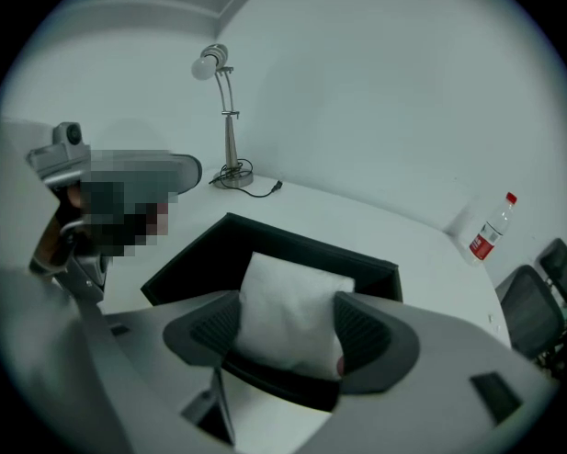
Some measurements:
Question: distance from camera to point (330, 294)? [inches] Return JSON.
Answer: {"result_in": 4}

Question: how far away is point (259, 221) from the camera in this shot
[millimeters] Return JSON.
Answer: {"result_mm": 322}

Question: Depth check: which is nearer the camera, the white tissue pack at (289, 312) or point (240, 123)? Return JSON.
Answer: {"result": "white tissue pack at (289, 312)"}

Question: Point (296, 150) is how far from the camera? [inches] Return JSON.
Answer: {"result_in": 18}

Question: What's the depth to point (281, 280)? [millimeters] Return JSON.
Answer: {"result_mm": 98}

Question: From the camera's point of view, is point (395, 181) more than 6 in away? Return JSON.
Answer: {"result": true}

